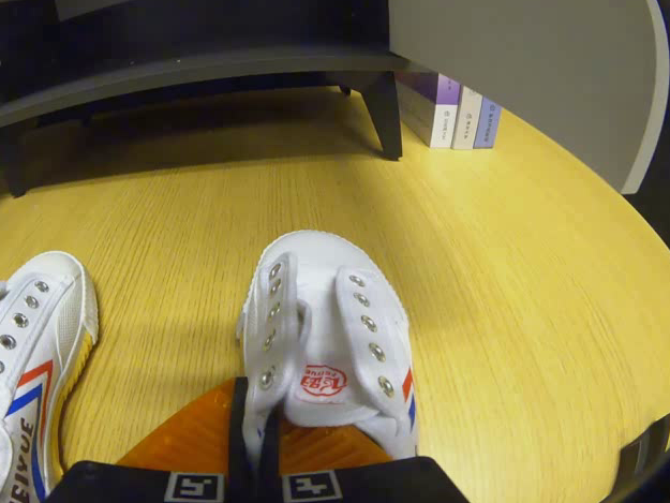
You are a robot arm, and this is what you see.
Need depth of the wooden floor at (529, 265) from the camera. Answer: 10.3 inches
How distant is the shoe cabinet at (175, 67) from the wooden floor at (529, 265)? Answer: 14.9 inches
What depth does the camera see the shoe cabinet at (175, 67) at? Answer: 10.1 inches
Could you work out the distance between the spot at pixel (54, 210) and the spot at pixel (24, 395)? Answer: 10.8 inches
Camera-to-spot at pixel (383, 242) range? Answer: 10.7 inches
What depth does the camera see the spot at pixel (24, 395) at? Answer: 3.7 inches
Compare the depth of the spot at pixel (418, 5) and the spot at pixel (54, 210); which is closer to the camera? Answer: The spot at pixel (418, 5)
